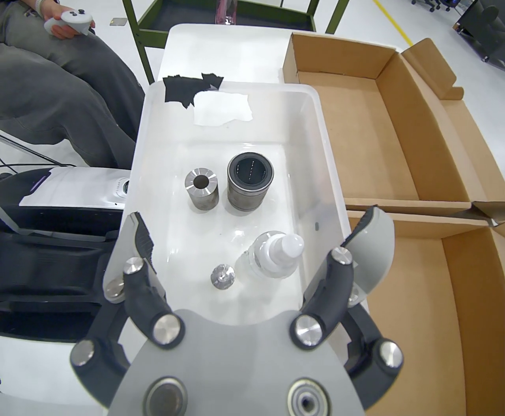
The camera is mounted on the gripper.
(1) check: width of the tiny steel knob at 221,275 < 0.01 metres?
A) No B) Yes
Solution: A
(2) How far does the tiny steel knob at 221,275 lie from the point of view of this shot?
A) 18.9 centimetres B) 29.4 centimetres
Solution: A
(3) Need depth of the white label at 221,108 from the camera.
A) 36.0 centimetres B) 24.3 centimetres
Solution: B
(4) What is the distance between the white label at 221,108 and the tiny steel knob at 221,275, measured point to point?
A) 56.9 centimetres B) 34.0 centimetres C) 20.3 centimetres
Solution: C
